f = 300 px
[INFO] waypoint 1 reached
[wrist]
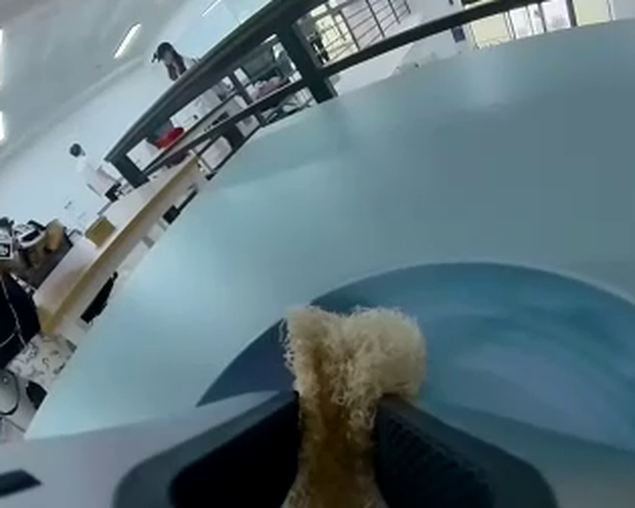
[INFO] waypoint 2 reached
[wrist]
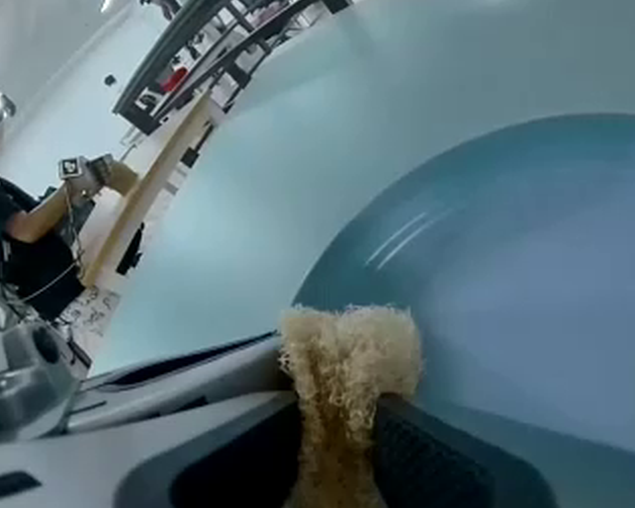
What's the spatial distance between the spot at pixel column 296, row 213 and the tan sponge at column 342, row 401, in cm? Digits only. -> 18.1
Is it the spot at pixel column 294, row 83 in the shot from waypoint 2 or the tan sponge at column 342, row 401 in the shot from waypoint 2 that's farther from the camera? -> spot at pixel column 294, row 83 in the shot from waypoint 2
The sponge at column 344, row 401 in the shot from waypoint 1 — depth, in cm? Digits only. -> 10.2
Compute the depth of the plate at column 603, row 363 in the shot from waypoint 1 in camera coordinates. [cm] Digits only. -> 8.8
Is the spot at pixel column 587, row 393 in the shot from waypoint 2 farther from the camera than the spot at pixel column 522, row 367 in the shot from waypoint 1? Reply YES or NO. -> NO
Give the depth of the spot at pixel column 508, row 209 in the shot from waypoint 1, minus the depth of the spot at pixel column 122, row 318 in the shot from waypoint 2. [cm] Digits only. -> -23.2
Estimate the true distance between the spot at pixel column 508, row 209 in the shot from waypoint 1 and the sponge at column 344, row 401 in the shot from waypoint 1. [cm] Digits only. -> 16.4
